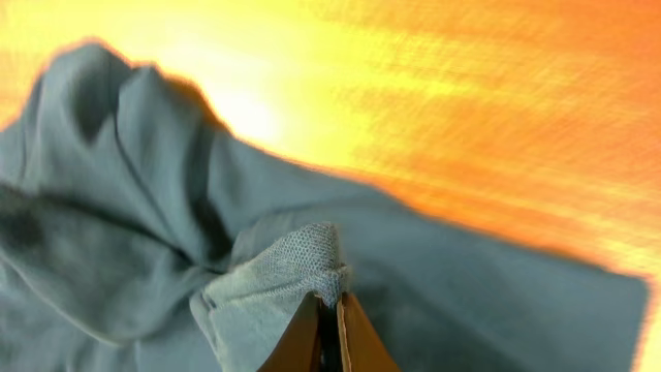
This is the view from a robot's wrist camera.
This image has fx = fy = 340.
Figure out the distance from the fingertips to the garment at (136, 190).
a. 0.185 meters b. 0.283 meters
a
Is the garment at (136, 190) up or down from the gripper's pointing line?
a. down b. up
a
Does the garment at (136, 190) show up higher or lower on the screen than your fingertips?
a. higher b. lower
a
